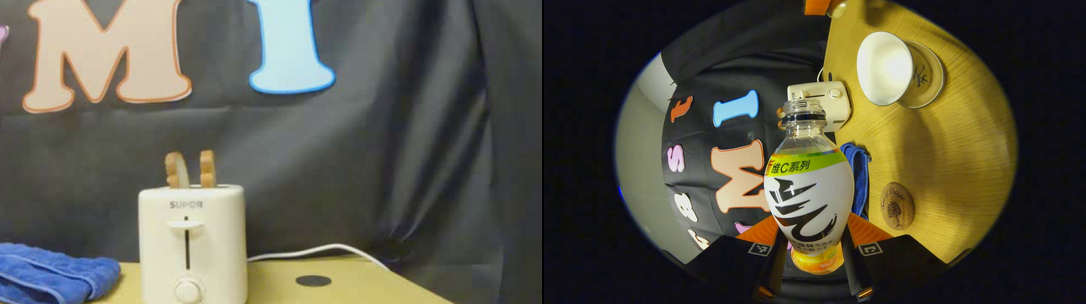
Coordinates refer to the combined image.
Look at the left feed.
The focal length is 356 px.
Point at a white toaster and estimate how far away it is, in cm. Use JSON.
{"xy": [192, 247], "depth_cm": 42.0}
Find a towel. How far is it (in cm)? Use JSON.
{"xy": [31, 276], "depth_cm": 43.7}
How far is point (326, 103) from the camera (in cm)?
71.1
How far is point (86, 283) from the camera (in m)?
0.48
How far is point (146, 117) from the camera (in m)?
0.76
